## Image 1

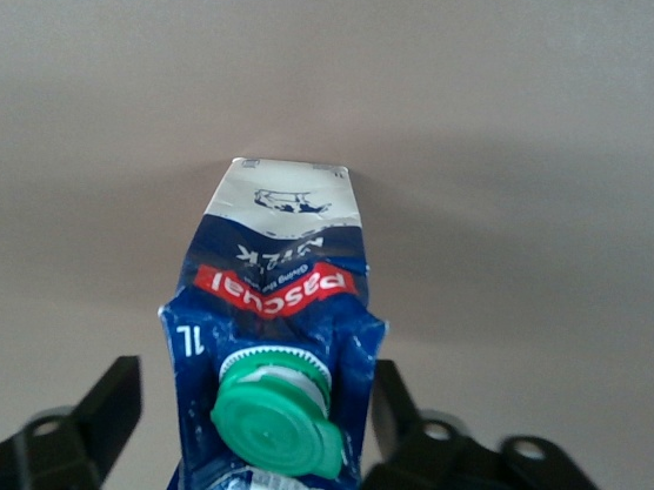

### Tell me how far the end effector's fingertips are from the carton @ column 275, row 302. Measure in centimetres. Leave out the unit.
3.9

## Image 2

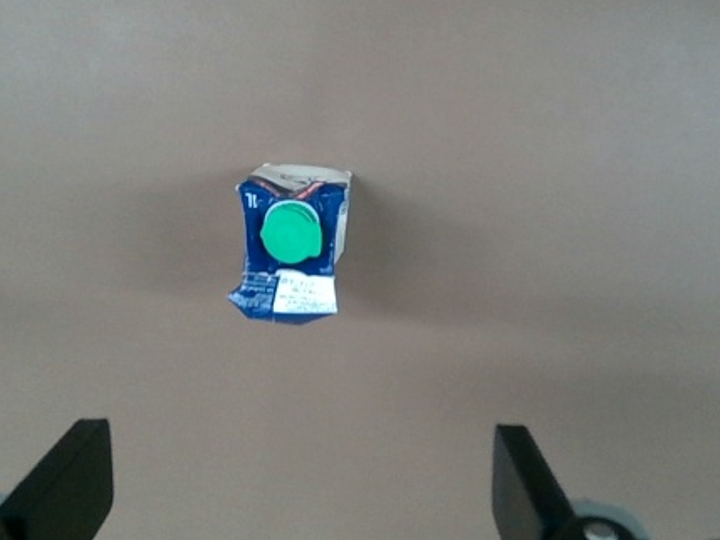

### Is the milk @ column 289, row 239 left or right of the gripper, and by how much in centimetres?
left 2.1

